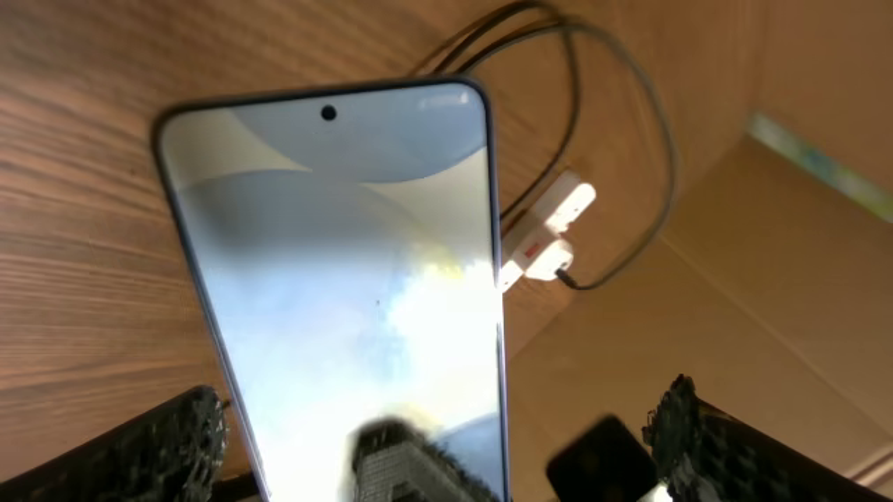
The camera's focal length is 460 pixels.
the white adapter located at (537, 253) horizontal offset from tool tip ... right by 3.4 inches
end effector advance needed to reach the white adapter located at (537, 253) ... 12.7 inches
